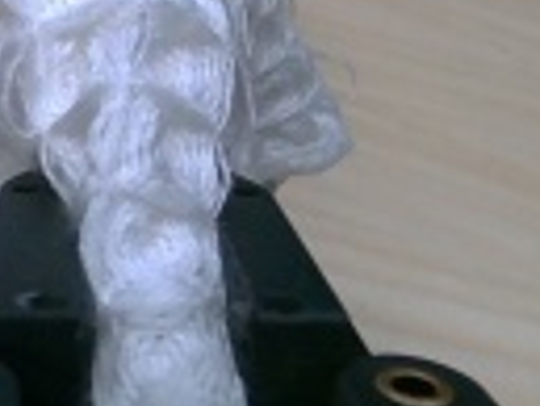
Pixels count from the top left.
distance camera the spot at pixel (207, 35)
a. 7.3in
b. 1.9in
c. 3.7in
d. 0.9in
c.
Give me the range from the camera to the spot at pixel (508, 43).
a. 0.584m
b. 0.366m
b.
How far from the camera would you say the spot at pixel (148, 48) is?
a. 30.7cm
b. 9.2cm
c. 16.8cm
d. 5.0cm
b.
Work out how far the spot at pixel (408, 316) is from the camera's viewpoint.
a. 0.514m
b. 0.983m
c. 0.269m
c.
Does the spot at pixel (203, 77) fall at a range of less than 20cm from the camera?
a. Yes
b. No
a.
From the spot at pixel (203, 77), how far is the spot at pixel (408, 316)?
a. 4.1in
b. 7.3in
b.
